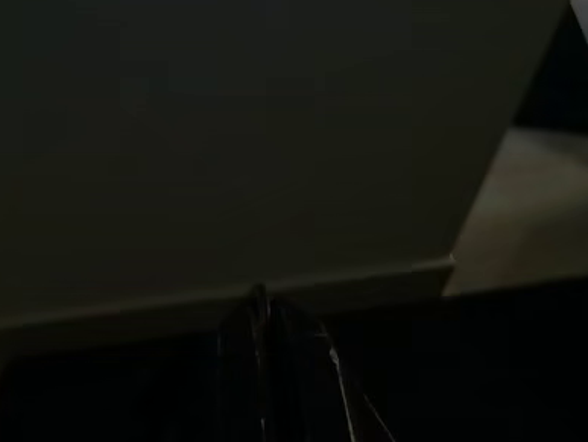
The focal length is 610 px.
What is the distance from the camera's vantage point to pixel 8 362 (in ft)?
2.733

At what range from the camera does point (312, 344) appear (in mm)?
86

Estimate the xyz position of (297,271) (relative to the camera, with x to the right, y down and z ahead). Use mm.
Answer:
(3, 73, 876)

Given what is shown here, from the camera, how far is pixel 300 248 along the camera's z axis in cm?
84.1

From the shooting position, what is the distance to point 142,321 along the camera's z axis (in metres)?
0.857

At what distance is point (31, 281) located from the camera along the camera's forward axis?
29.57 inches

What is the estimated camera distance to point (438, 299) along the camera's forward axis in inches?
39.90

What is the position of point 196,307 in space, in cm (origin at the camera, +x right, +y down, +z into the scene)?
(-14.0, 12.6, 86.7)

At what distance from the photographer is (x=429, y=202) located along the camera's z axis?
2.773ft

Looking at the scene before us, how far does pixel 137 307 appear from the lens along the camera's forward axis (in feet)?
2.745

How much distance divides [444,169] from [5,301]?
1.963 ft

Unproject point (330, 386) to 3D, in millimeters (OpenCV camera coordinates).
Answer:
(5, 21, 79)

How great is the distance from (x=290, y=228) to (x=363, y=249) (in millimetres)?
127

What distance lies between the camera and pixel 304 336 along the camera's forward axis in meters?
0.087
